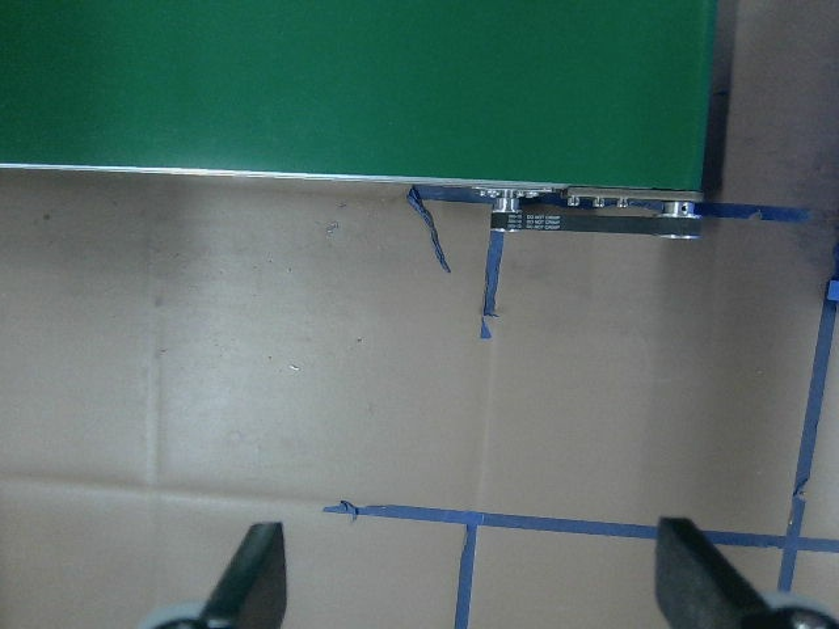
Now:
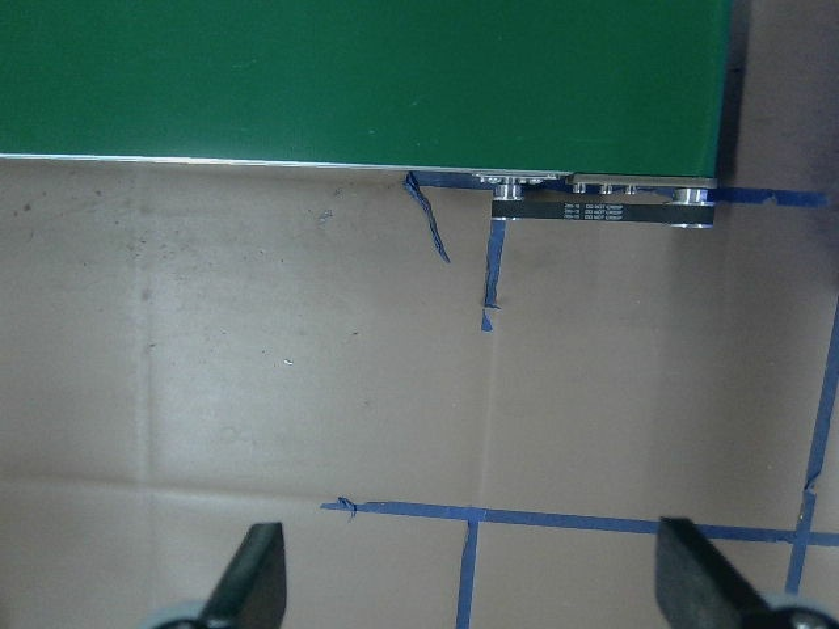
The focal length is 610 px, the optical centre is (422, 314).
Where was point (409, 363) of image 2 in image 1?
[411, 369]
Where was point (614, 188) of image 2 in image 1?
[606, 201]
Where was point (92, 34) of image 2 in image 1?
[117, 53]
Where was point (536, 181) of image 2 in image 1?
[533, 194]
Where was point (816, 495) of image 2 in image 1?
[805, 501]
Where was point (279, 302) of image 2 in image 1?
[287, 309]
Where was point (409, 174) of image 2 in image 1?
[412, 188]
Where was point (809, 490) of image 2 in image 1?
[798, 496]
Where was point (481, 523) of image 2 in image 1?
[480, 527]
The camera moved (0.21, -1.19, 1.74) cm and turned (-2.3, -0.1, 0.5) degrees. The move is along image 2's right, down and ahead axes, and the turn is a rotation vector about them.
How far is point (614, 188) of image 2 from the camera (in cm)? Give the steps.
Match in image 1: (606, 201)
Lens distortion: small
Corrected for the turn = (606, 201) rotated by (2.3, 0.1, -0.5) degrees = (608, 174)
Disparity in y = 174 - 188 = -14 px
Pixels from centre = 174 - 314 = -140 px
Depth = (focal length * move down - pixels from centre * move ahead) / disparity = (610 * (-1.19) - (-140) * 1.74) / (-14) = (-725.9 - (-243.6)) / (-14) = -482.3 / (-14) = 34.5 cm
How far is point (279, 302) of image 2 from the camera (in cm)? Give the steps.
Match in image 1: (287, 309)
Lens distortion: small
Corrected for the turn = (287, 309) rotated by (2.3, 0.1, -0.5) degrees = (288, 286)
Disparity in y = 286 - 302 = -16 px
Pixels from centre = 286 - 314 = -28 px
Depth = (focal length * move down - pixels from centre * move ahead) / disparity = (610 * (-1.19) - (-28) * 1.74) / (-16) = (-725.9 - (-48.72)) / (-16) = -677.18 / (-16) = 42.3 cm
